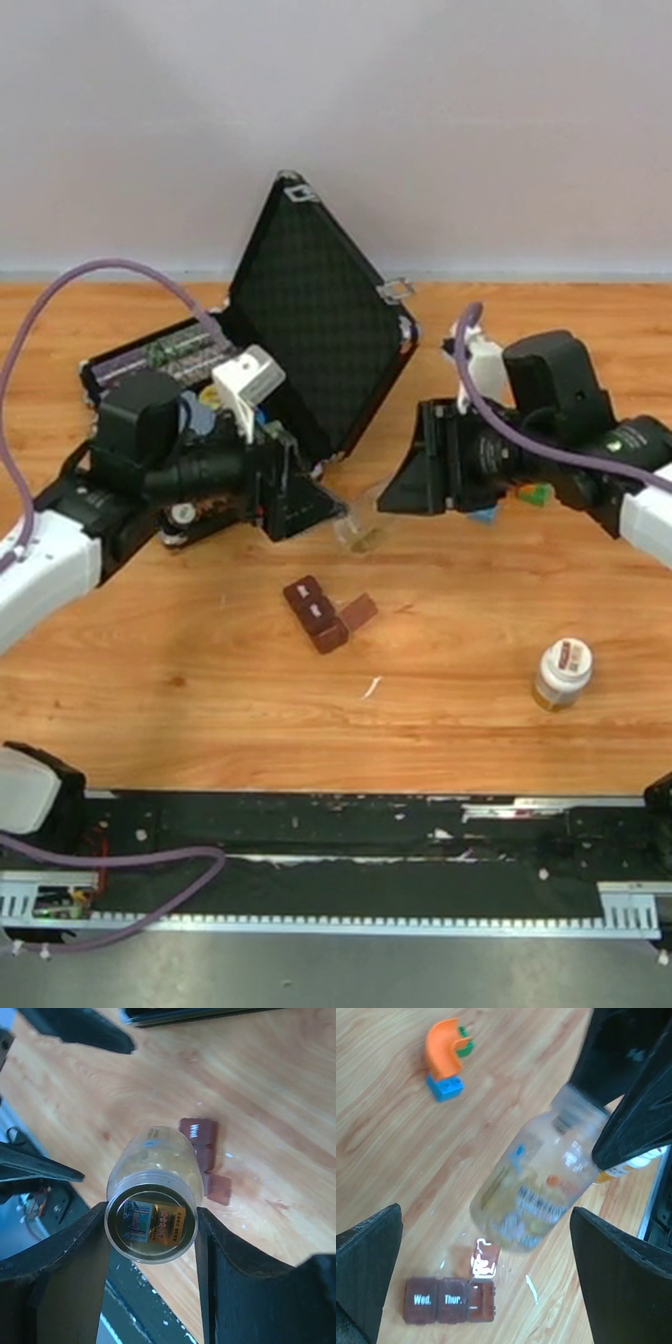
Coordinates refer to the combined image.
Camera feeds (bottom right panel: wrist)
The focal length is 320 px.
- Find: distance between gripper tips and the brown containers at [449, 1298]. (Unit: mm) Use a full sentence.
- The distance from the fingertips to the brown containers at [449, 1298] is 173 millimetres.
